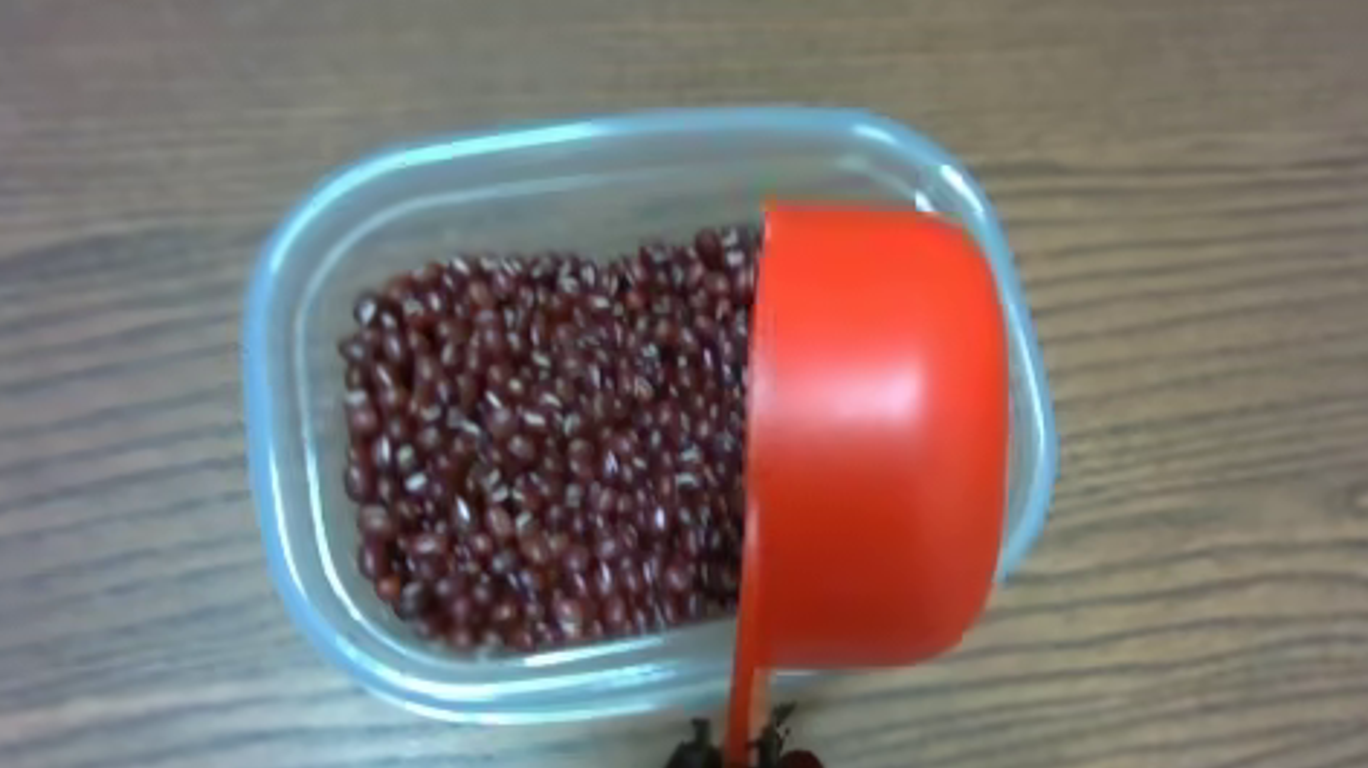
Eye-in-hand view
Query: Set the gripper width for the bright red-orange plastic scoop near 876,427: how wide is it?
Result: 2.8 cm
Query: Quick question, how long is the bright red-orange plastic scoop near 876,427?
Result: 5.1 cm
